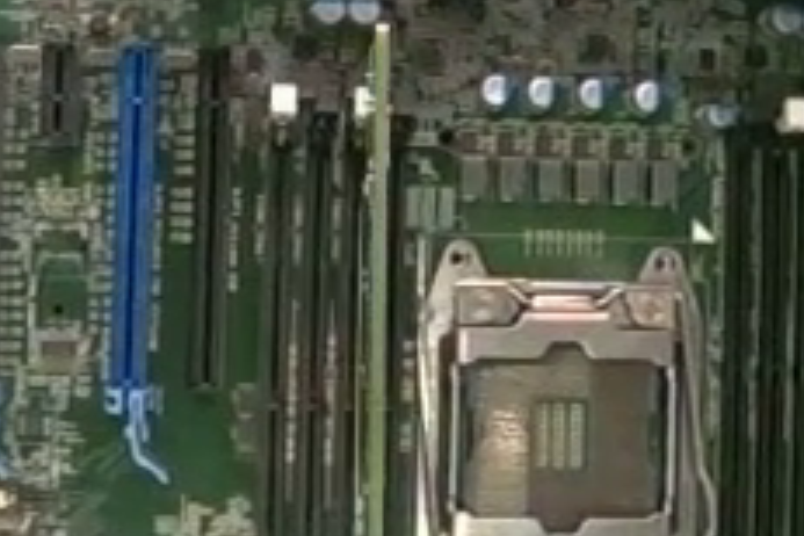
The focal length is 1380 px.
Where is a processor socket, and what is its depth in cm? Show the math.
Position in the image: (558, 468)
Edge pixels: (424, 432), (699, 437)
Size in pixels = sqrt((699 - 424)^2 + (437 - 432)^2) = 275 px
Real size ≈ 7.4 cm
Distance from the camera = focal length * real size / size in pixels = 1380 * 7.4 / 275 = 37.1 cm
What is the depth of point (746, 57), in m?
0.374
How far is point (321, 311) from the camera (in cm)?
36.5
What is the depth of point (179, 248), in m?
0.365
